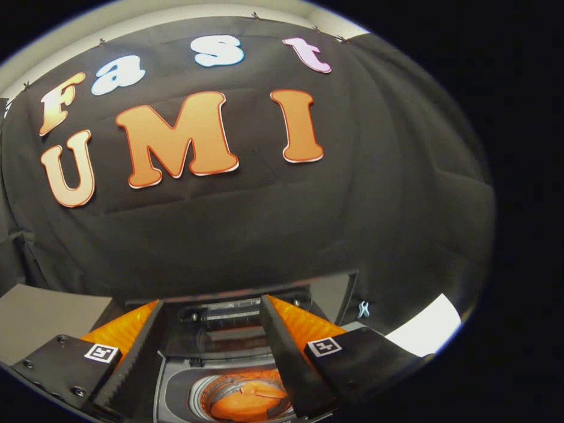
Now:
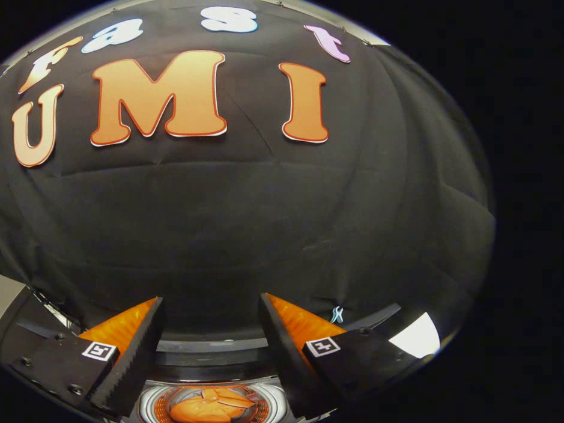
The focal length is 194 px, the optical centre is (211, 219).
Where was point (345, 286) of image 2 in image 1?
[365, 282]
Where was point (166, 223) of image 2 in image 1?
[202, 245]
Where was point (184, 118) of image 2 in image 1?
[203, 158]
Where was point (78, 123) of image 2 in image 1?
[112, 167]
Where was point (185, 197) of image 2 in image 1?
[215, 223]
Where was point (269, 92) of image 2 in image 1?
[267, 124]
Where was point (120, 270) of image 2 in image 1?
[164, 289]
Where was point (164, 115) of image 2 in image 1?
[187, 158]
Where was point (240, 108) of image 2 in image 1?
[245, 141]
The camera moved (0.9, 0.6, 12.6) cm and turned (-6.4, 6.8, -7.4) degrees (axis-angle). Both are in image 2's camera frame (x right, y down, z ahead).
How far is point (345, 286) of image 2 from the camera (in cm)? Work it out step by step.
Same point in image 1: (365, 282)
Lens distortion: too large to triangulate
Depth ≈ 76.7 cm
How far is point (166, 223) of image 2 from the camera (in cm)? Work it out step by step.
Same point in image 1: (202, 245)
Lens distortion: small
With the camera's turn undone = (202, 245) rotated by (6.4, -6.8, 7.4) degrees = (177, 221)
Shift in x = 177 − 166 = 11 px
Pixels from centre = 177 − 211 = -34 px
Depth = (focal length × move right − pixels from centre × move ahead) / shift = (194 × 0.9 − (-34) × 12.6) / 11 = (174.6 − (-428.4)) / 11 = 603 / 11 = 54.8 cm
